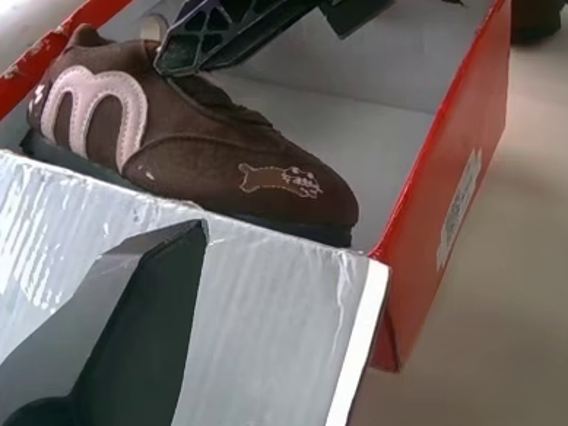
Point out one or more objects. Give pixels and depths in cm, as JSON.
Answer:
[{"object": "small brown suede-like shoe", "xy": [180, 146], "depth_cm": 21.2}]

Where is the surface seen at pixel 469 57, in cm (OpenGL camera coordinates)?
(6.4, 5.4, -19.2)

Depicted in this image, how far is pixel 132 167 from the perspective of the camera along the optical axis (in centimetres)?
21.8

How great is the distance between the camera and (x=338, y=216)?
0.678 ft

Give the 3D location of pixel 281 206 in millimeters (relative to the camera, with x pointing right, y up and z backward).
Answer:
(-1, 2, -200)

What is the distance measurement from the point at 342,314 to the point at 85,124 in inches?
5.74

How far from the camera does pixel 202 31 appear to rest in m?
0.224

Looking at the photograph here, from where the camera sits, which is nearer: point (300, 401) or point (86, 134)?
point (300, 401)

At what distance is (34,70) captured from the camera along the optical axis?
26.2cm

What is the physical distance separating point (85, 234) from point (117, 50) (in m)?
0.096

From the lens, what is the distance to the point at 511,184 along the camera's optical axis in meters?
0.276

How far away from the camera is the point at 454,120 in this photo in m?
0.185

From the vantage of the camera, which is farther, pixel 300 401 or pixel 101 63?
pixel 101 63

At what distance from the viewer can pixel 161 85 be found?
22.7cm

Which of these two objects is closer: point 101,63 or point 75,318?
point 75,318

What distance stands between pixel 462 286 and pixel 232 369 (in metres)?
0.142

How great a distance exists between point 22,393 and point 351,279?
0.082 m

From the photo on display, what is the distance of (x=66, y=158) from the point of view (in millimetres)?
244
